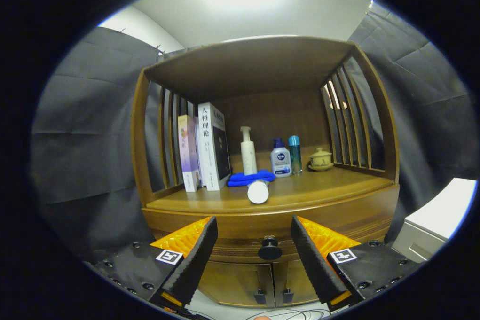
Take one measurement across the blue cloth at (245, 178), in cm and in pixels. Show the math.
Actual span ≈ 12.5 cm
Edges: (228, 181), (273, 174)
Span in the image = sqrt((273 - 228)^2 + (181 - 174)^2) = 46 px
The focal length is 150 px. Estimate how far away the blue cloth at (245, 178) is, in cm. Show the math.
Depth = focal length * actual span / span in the image = 150 * 12.5 / 46 = 40.8 cm
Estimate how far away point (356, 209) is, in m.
0.22
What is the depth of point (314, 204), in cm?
23.1
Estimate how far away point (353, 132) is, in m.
0.37
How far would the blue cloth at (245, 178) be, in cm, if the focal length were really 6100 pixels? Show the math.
Depth = focal length * actual span / span in the image = 6100 * 12.5 / 46 = 1657.6 cm
